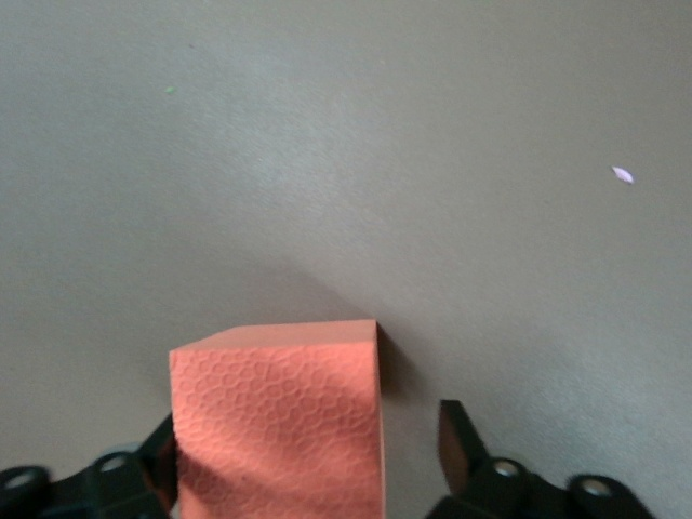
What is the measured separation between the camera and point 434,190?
0.577 ft

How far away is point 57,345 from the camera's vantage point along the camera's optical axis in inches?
7.37

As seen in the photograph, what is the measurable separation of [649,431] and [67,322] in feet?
0.83

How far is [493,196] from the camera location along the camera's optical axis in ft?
0.57

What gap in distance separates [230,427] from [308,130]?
0.399ft

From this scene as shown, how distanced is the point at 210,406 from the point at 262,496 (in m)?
0.03

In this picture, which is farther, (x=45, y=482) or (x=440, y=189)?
(x=440, y=189)

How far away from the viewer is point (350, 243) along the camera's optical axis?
7.01 inches

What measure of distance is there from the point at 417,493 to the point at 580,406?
7.6 centimetres

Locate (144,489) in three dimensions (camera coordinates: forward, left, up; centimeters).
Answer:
(9.2, 4.5, -5.0)

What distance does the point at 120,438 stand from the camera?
0.18m

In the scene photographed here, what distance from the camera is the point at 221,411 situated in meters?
0.12

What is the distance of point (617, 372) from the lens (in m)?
0.17

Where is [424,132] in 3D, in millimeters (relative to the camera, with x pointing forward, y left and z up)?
(176, -32, 55)

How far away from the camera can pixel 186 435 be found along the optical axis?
4.71 inches

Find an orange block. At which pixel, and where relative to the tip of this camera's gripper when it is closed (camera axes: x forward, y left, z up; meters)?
(276, 423), offset (-0.047, 0.010, 0.017)

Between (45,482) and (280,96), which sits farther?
(280,96)
